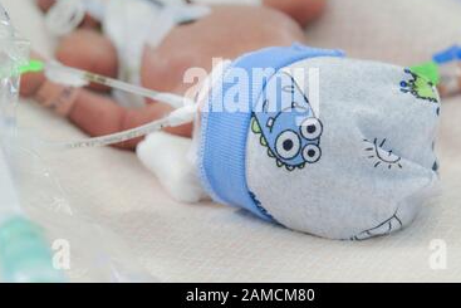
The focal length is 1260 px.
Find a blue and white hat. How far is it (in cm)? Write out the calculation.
Location: (319, 142)
Edge pixels: (201, 125), (435, 157)
Apparent span = sqrt((435 - 201)^2 + (157 - 125)^2) = 236 px
Real span: about 11.4 cm
Distance = focal length * real span / apparent span = 1260 * 11.4 / 236 = 60.9 cm
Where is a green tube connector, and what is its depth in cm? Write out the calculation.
Location: (24, 253)
Edge pixels: (0, 224), (48, 282)
Apparent span = sqrt((48 - 0)^2 + (282 - 224)^2) = 75 px
Real span: about 3.0 cm
Distance = focal length * real span / apparent span = 1260 * 3.0 / 75 = 50.4 cm
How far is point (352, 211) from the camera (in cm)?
60.6
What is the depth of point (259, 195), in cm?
61.5
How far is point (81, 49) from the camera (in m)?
0.77
